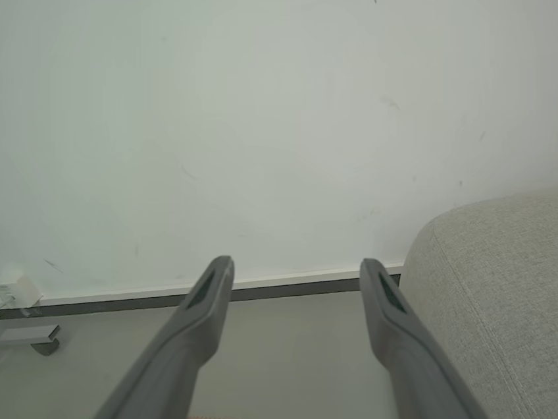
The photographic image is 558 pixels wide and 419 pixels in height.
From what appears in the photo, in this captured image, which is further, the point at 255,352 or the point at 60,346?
the point at 60,346

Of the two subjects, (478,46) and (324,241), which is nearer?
(478,46)

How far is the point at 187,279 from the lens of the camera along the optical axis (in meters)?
0.848

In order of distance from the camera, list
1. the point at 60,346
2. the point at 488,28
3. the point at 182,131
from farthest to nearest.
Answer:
1. the point at 60,346
2. the point at 182,131
3. the point at 488,28

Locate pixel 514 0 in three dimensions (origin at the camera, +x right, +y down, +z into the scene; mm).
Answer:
(365, -325, 493)

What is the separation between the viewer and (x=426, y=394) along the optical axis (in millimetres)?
58

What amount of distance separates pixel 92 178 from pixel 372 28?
64.4 cm

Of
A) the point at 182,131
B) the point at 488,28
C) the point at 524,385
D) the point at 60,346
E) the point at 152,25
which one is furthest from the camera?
the point at 60,346

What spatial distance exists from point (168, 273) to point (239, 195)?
1.039 ft

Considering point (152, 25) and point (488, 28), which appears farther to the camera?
point (152, 25)

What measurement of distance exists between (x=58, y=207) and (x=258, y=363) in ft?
1.968

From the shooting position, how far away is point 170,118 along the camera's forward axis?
65.9cm

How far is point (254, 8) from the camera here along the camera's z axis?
1.822ft

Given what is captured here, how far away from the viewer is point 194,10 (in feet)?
1.868

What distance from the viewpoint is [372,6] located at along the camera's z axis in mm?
530

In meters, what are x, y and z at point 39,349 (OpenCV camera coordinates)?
(-0.628, 0.363, 0.815)

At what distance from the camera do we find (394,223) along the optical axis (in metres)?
0.697

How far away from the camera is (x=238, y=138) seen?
0.657m

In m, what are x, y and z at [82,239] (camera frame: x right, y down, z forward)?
(-0.498, 0.077, 0.829)

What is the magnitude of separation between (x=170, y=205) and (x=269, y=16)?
43.2 cm

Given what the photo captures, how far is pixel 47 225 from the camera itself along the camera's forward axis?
823 mm

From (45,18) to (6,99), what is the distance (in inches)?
7.78

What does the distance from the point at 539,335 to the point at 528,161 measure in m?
0.510
